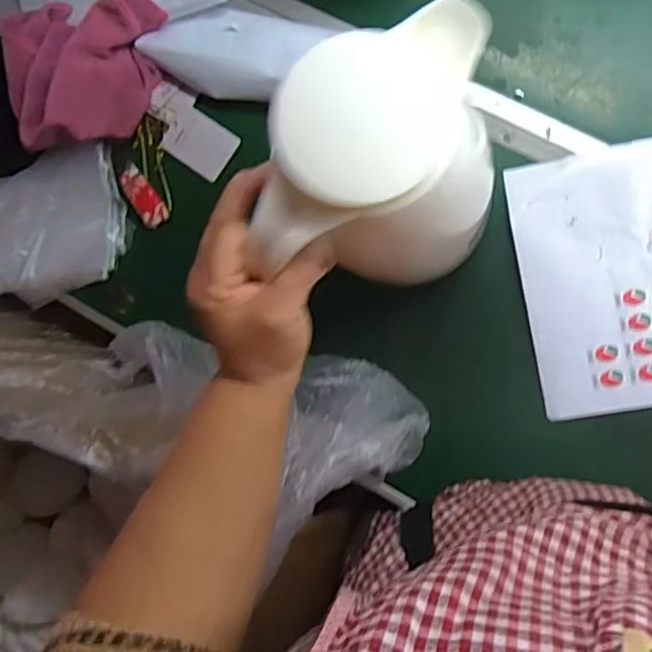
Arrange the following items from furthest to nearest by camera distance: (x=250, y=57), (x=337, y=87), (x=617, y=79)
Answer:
(x=250, y=57)
(x=617, y=79)
(x=337, y=87)

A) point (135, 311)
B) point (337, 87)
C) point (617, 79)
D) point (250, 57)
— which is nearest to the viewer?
point (337, 87)

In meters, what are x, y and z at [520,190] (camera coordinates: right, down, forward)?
(0.175, -0.122, 0.506)

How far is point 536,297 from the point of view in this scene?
51.1 centimetres

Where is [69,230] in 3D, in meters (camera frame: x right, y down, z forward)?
(-0.250, -0.100, 0.634)

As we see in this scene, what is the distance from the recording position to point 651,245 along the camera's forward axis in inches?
19.04

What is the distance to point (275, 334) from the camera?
1.171 ft

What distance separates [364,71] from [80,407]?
37.3 centimetres

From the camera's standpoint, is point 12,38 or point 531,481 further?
point 12,38

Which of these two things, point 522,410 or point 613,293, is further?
point 522,410

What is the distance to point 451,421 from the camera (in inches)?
23.85

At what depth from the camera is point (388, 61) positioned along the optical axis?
0.30 m

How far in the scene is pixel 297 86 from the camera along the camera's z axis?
0.965 feet

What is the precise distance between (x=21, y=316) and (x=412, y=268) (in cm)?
46.1

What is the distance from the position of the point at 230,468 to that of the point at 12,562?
2.073ft

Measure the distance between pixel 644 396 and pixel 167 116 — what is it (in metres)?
0.53

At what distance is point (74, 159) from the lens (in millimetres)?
623

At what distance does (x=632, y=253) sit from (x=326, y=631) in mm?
385

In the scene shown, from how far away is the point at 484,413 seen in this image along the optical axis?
1.956ft

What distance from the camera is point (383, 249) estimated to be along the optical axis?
0.41 metres

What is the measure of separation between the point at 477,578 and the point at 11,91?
58.9cm

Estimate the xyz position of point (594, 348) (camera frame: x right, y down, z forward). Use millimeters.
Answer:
(239, 20, 507)

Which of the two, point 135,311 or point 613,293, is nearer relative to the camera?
point 613,293
